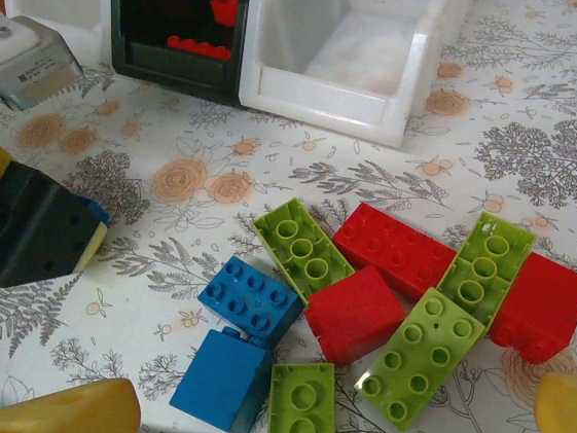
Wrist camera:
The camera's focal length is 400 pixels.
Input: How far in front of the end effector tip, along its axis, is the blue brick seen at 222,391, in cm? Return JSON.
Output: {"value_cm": 6.7}
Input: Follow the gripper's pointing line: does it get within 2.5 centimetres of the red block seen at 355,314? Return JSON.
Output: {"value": false}
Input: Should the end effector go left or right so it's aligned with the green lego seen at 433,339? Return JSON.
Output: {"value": "right"}
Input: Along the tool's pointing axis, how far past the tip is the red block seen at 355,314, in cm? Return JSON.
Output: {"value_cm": 9.2}
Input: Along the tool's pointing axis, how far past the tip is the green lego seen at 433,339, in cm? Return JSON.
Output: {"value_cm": 8.4}
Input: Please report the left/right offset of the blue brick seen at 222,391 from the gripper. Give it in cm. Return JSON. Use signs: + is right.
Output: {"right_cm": -5.0}
